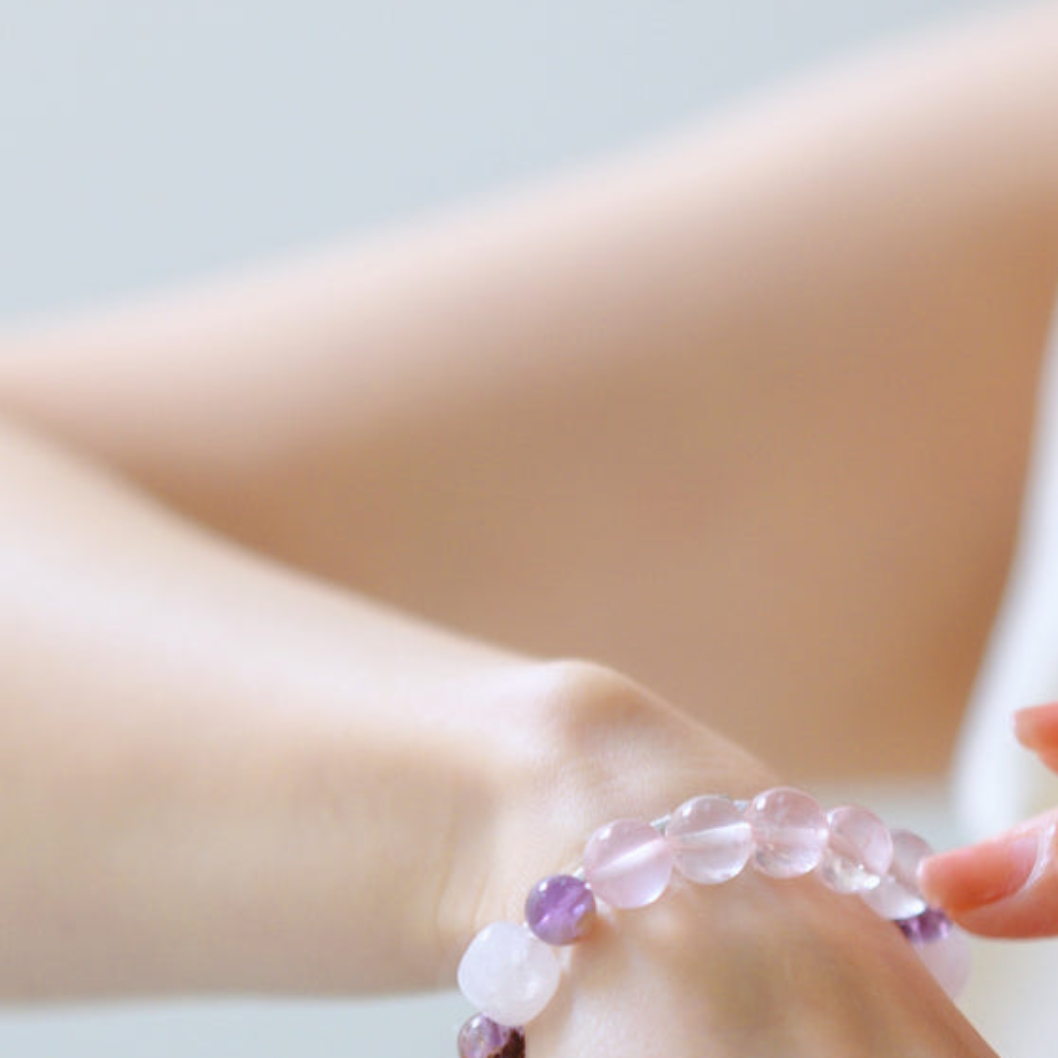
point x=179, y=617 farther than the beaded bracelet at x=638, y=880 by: 4.2 inches
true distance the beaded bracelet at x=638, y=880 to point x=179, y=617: 5.6 inches
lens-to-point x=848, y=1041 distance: 16.5 inches
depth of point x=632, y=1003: 16.6 inches
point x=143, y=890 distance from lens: 20.8 inches
